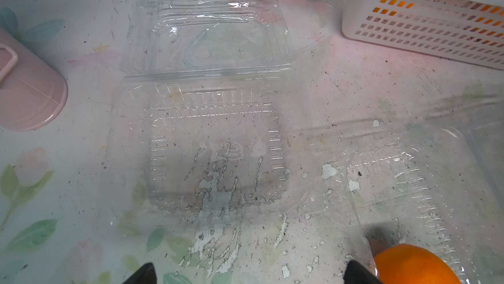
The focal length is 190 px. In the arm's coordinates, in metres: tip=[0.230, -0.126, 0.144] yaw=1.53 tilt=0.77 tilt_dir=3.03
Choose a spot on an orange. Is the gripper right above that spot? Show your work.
Orange: pixel (414, 272)
Going straight down, the gripper lands at: (241, 236)
Offset right in the image ~ 0.160 m
Offset up in the image ~ -0.025 m
Image right, in the arm's axes = (cos(yaw), sin(yaw)) = (cos(1.53), sin(1.53)) = (0.041, 0.999)
Image up, in the arm's axes = (-sin(yaw), cos(yaw)) = (-0.999, 0.041)
Move = offset right * image right + offset up * image up = 0.160 * (0.041, 0.999) + (-0.025) * (-0.999, 0.041) = (0.032, 0.159) m
New position = tip + move = (0.230, -0.126) + (0.032, 0.159) = (0.262, 0.033) m
Distance to move = sqrt(0.032**2 + 0.159**2) = 0.162 m
Lined up (within 0.02 m)? 0.162 >= 0.02, so no
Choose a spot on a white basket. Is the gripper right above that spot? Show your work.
White basket: pixel (456, 22)
Going straight down, the gripper lands at: (241, 236)
Offset right in the image ~ 0.265 m
Offset up in the image ~ 0.242 m
Image right, in the arm's axes = (cos(yaw), sin(yaw)) = (cos(1.53), sin(1.53)) = (0.041, 0.999)
Image up, in the arm's axes = (-sin(yaw), cos(yaw)) = (-0.999, 0.041)
Move = offset right * image right + offset up * image up = 0.265 * (0.041, 0.999) + 0.242 * (-0.999, 0.041) = (-0.231, 0.275) m
New position = tip + move = (0.230, -0.126) + (-0.231, 0.275) = (-0.001, 0.149) m
Distance to move = sqrt((-0.231)**2 + 0.275**2) = 0.359 m
Lined up (within 0.02 m)? 0.359 >= 0.02, so no
